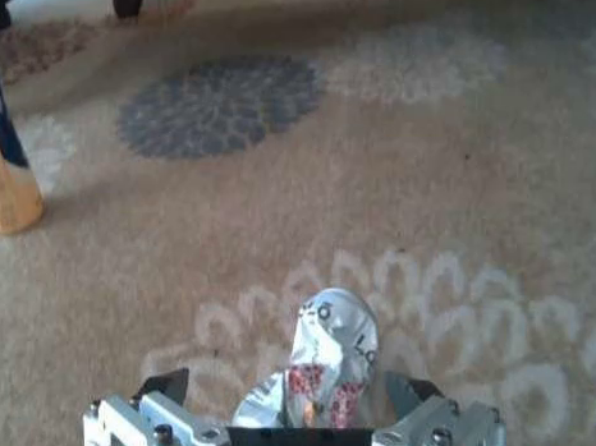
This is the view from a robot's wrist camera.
Q1. From this vantage point, how far off is the spot at column 96, row 161?
A1. 59.9 centimetres.

Q2. Tell me if the spot at column 207, row 79 is farther away than the spot at column 555, row 237. True or false?
A2. True.

Q3. Distance, the spot at column 542, row 210 to the spot at column 168, row 334?
A3. 37.4 centimetres.

